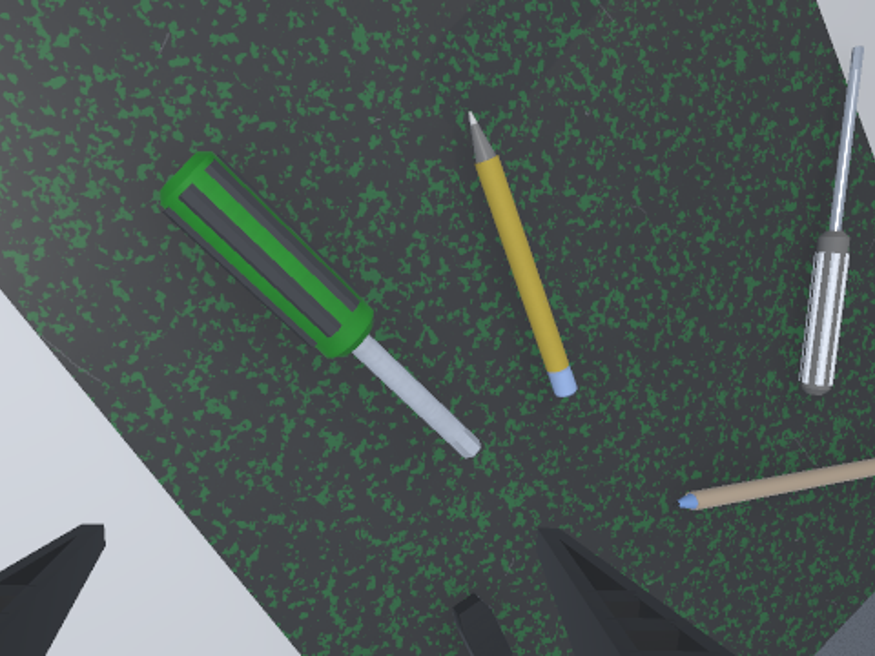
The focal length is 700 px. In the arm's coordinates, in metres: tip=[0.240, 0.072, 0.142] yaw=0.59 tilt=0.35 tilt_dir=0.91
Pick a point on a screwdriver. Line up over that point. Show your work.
Screwdriver: pixel (290, 277)
Spot straight below the gripper: (216, 389)
Offset right in the picture ≈ 0.021 m
Offset up in the picture ≈ 0.038 m
Picture right, in the arm's axes = (cos(yaw), sin(yaw)) = (cos(0.59), sin(0.59)) = (0.831, 0.556)
Picture up, in the arm's axes = (-sin(yaw), cos(yaw)) = (-0.556, 0.831)
Move = offset right · picture right + offset up · picture up = 0.021 · (0.831, 0.556) + 0.038 · (-0.556, 0.831) = (-0.004, 0.043) m
Goal = tip + move = (0.240, 0.072) + (-0.004, 0.043) = (0.236, 0.115) m
Distance to move = √((-0.004)² + 0.043²) = 0.043 m
Lined up before the move (within 0.02 m)? 0.043 ≥ 0.02, so no
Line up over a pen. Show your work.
Pen: pixel (522, 263)
Spot straight below the gripper: (216, 389)
Offset right in the picture ≈ 0.111 m
Offset up in the picture ≈ 0.042 m
Picture right, in the arm's axes = (cos(yaw), sin(yaw)) = (cos(0.59), sin(0.59)) = (0.831, 0.556)
Picture up, in the arm's axes = (-sin(yaw), cos(yaw)) = (-0.556, 0.831)
Move = offset right · picture right + offset up · picture up = 0.111 · (0.831, 0.556) + 0.042 · (-0.556, 0.831) = (0.069, 0.097) m
Goal = tip + move = (0.240, 0.072) + (0.069, 0.097) = (0.309, 0.169) m
Distance to move = √(0.069² + 0.097²) = 0.119 m
Lined up before the move (within 0.02 m)? 0.119 ≥ 0.02, so no
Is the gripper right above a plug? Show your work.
Plug: pixel (480, 627)
Spot straight below the gripper: (216, 389)
Offset right in the picture ≈ 0.099 m
Offset up in the picture ≈ -0.098 m
Picture right, in the arm's axes = (cos(yaw), sin(yaw)) = (cos(0.59), sin(0.59)) = (0.831, 0.556)
Picture up, in the arm's axes = (-sin(yaw), cos(yaw)) = (-0.556, 0.831)
Move = offset right · picture right + offset up · picture up = 0.099 · (0.831, 0.556) + (-0.098) · (-0.556, 0.831) = (0.137, -0.026) m
Goal = tip + move = (0.240, 0.072) + (0.137, -0.026) = (0.377, 0.046) m
Distance to move = √(0.137² + (-0.026)²) = 0.139 m
Lined up (within 0.02 m)? 0.139 ≥ 0.02, so no
